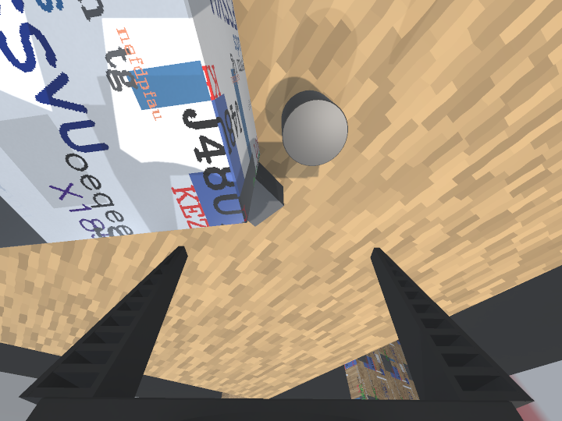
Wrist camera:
Measured only along the gripper's pointing direction, how far away from the fingertips is the cube near (x=264, y=196)? Answer: Around 50 millimeters to go.
What's the distance between the gripper's fingertips and the cylinder? Answer: I'd put it at 69 millimeters.
How much space is there between your fingertips and the spot at pixel (x=298, y=238)? Answer: Approximately 103 millimeters.
Please say if the cube near (x=264, y=196) is on the left or right of the tool. Answer: I'd say left.
